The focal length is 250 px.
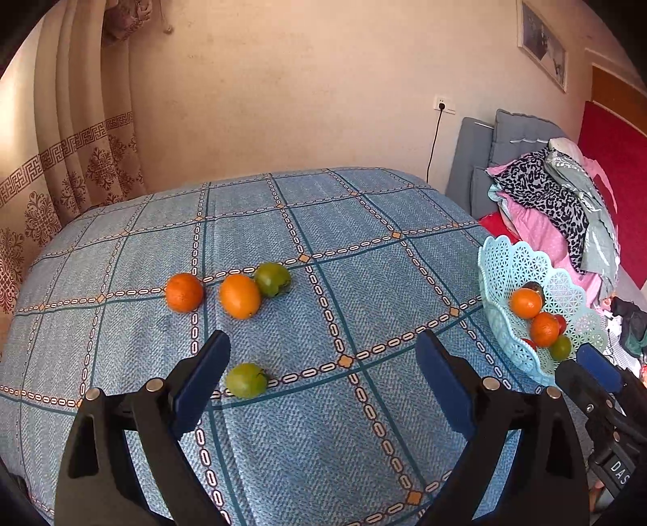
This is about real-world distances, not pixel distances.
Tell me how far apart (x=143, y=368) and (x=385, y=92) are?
128.7cm

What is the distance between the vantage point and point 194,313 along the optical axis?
0.703 feet

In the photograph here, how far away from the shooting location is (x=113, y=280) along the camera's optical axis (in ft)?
0.726

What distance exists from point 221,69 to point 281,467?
1138mm

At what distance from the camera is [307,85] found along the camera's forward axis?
0.850 metres

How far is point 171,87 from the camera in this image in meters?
0.670

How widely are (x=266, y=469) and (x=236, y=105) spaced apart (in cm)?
110.2

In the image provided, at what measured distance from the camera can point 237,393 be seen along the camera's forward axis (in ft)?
0.497

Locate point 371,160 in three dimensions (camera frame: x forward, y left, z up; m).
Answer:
(1.173, -0.257, 0.536)

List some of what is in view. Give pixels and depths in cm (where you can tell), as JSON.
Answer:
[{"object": "patterned curtain", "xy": [61, 182]}, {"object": "blue checked cover", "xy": [324, 445], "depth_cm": 13.9}, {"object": "socket", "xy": [443, 106], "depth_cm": 104.6}, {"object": "green tomato", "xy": [273, 279], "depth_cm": 22.3}]

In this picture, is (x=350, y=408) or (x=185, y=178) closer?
(x=350, y=408)

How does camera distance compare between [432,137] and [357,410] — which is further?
[432,137]

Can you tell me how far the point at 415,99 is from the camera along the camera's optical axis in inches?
39.27

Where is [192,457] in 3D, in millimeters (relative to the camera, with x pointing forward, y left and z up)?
(118, 90, -135)

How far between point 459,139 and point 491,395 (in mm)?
1599

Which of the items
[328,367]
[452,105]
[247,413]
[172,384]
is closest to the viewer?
[172,384]

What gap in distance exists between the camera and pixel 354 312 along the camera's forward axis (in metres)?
0.231

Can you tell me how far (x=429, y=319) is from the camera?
8.79 inches
